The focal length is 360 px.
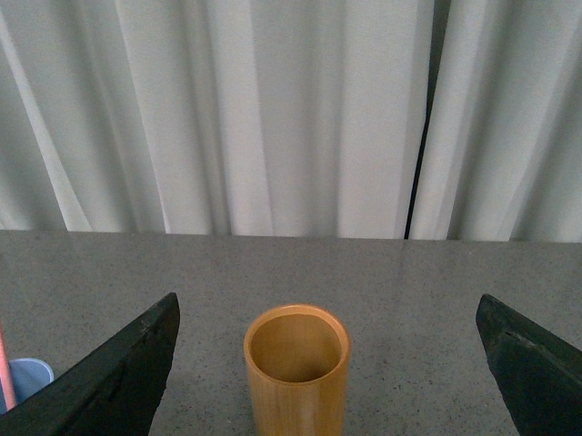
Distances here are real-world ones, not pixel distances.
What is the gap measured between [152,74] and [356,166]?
333 millimetres

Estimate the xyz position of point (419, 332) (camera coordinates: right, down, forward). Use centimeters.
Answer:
(16.1, 13.8, 45.2)

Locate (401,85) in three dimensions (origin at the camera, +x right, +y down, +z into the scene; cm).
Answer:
(15.4, -19.2, 50.3)

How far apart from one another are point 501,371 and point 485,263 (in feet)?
1.810

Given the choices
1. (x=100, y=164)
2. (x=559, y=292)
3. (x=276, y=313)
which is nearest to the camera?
(x=276, y=313)

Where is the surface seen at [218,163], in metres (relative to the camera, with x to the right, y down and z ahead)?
(-0.128, -0.105, 0.636)

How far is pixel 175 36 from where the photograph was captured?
0.506 meters

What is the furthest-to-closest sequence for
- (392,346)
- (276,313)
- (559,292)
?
(559,292) → (392,346) → (276,313)

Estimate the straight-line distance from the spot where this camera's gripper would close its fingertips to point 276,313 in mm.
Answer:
212

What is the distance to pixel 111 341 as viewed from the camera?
0.257ft

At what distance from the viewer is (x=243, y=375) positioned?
402 mm

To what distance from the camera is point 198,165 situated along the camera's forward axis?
61.5 cm

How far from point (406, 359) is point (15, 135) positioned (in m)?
0.706

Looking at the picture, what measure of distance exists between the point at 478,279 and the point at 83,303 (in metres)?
0.581

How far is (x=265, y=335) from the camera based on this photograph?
11.86 inches

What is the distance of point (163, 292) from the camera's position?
0.526 metres

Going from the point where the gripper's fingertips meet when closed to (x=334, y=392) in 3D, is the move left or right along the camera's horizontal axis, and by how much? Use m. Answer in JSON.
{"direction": "right", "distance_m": 0.023}

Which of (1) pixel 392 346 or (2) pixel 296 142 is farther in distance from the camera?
(2) pixel 296 142

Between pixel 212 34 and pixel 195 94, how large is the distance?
96 millimetres

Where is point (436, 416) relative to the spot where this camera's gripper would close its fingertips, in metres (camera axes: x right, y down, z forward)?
(0.136, 0.170, 0.257)

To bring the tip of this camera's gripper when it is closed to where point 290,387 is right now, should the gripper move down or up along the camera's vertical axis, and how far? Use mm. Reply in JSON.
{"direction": "down", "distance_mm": 89}

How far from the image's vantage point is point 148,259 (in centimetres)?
60.1

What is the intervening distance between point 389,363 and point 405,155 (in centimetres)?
31.4

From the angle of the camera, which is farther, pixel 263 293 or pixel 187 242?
pixel 187 242

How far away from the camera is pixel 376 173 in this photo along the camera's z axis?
0.583 meters

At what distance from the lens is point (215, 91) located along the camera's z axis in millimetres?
561

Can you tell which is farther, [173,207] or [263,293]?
[173,207]
